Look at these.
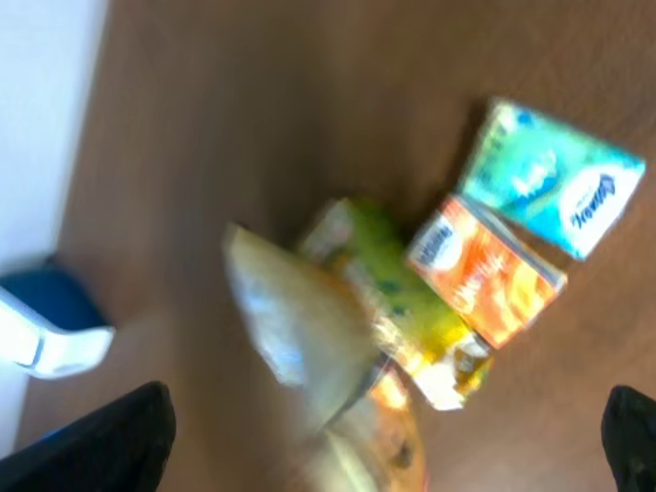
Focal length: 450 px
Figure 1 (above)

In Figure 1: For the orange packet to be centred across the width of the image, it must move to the left.
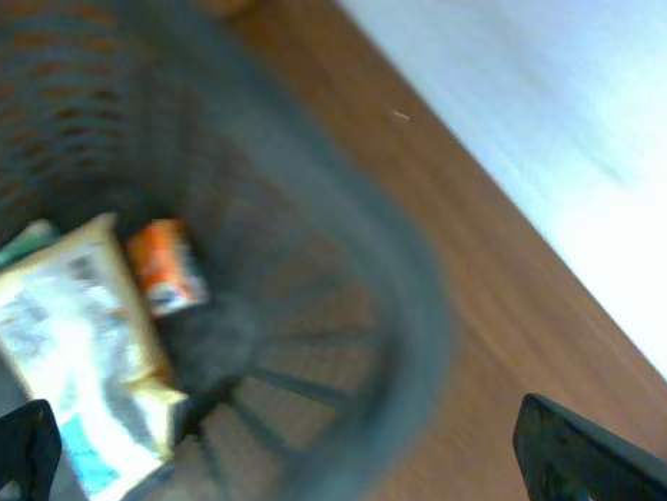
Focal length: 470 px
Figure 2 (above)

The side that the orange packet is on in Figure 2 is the left.
